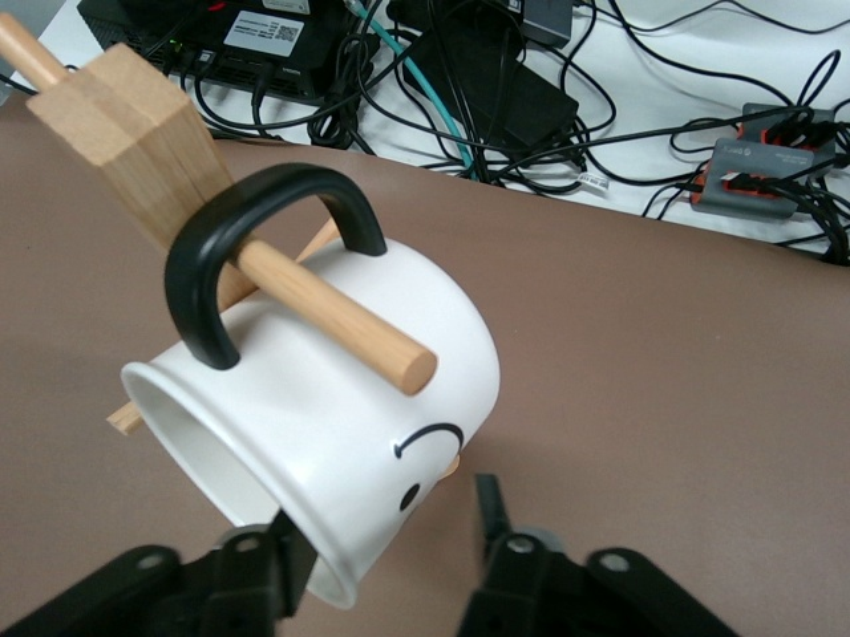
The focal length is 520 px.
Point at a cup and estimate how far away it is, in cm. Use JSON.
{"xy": [296, 430], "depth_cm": 12.3}
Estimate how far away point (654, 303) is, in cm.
47.0
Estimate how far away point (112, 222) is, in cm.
48.5
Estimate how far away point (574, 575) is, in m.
0.12
